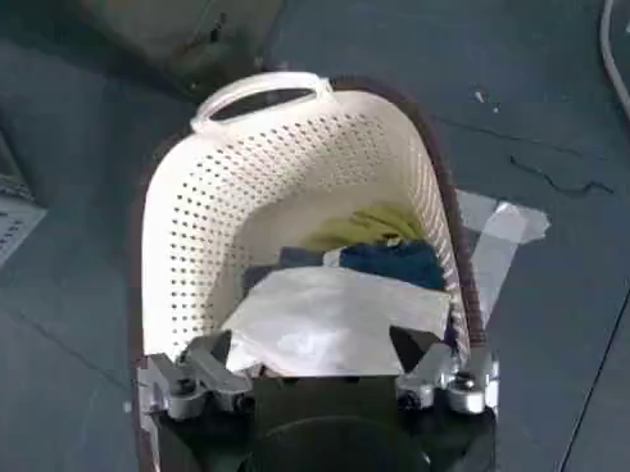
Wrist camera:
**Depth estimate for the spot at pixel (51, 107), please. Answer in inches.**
about 30.1 inches

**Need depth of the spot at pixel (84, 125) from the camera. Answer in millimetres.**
about 737 millimetres

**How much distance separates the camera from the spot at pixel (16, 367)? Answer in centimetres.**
about 70.1 centimetres

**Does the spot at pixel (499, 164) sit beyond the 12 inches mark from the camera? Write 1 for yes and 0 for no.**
1

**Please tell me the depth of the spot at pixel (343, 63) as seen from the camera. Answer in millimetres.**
about 600 millimetres

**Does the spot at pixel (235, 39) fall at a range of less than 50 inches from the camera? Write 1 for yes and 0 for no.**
1

